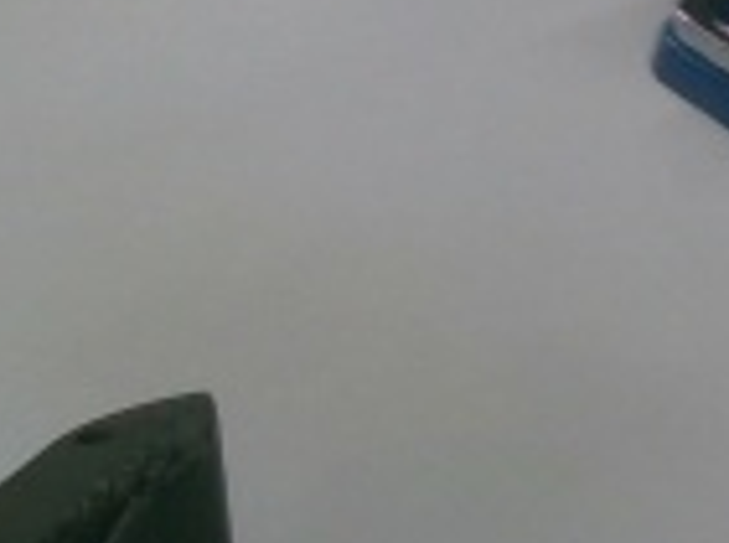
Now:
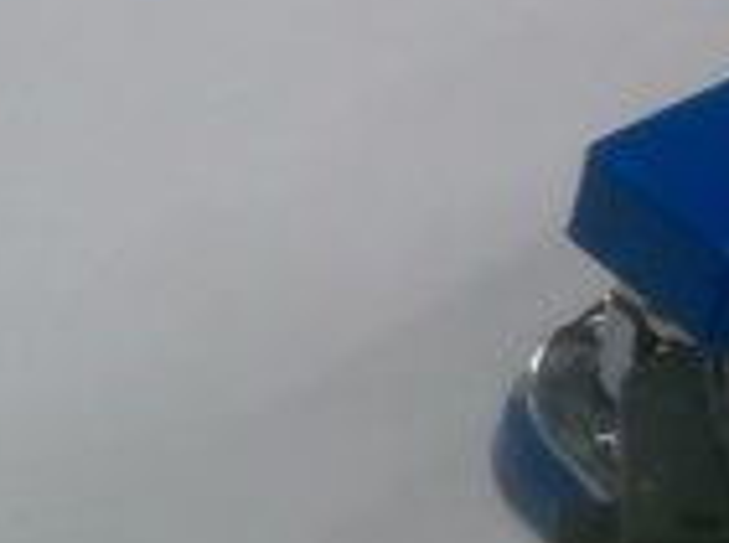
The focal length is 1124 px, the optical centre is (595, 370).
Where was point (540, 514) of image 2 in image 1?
[674, 77]
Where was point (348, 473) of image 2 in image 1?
[562, 68]
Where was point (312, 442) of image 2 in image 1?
[542, 55]
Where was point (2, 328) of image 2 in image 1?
[360, 6]
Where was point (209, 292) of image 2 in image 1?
out of view
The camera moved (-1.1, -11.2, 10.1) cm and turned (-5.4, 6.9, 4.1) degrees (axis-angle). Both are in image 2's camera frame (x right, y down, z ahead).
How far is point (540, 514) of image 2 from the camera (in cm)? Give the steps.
In image 1: (674, 77)
Lens distortion: small
Without the rotation = (674, 77) rotated by (5.4, -6.9, -4.1) degrees = (513, -40)
Disparity in y = -40 - 514 = -554 px
Pixels from centre = -40 - 370 = -410 px
Depth = (focal length * move down - pixels from centre * move ahead) / disparity = (1124 * (-11.2) - (-410) * 10.1) / (-554) = (-12588.8 - (-4141)) / (-554) = -8447.8 / (-554) = 15.2 cm
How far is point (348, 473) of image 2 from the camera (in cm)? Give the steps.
In image 1: (562, 68)
Lens distortion: small
Without the rotation = (562, 68) rotated by (5.4, -6.9, -4.1) degrees = (396, -45)
Disparity in y = -45 - 473 = -518 px
Pixels from centre = -45 - 370 = -415 px
Depth = (focal length * move down - pixels from centre * move ahead) / disparity = (1124 * (-11.2) - (-415) * 10.1) / (-518) = (-12588.8 - (-4191.5)) / (-518) = -8397.3 / (-518) = 16.2 cm
